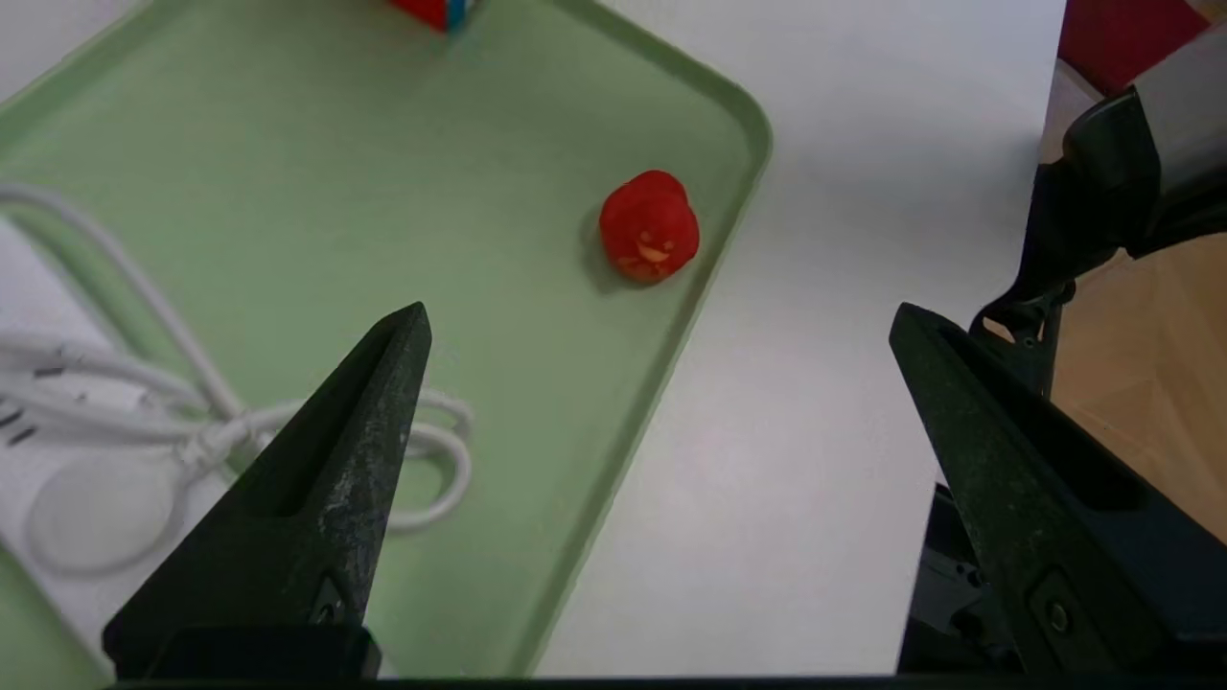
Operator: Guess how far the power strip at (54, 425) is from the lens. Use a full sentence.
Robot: The distance between the lens and the power strip at (54, 425) is 18.0 cm.
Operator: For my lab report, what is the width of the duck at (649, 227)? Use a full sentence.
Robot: Side to side, the width of the duck at (649, 227) is about 4.2 cm.
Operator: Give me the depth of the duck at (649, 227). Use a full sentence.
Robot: The depth of the duck at (649, 227) is 26.4 cm.
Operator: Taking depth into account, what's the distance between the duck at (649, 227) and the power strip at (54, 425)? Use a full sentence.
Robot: Taking depth into account, the duck at (649, 227) and the power strip at (54, 425) are 21.2 cm apart.
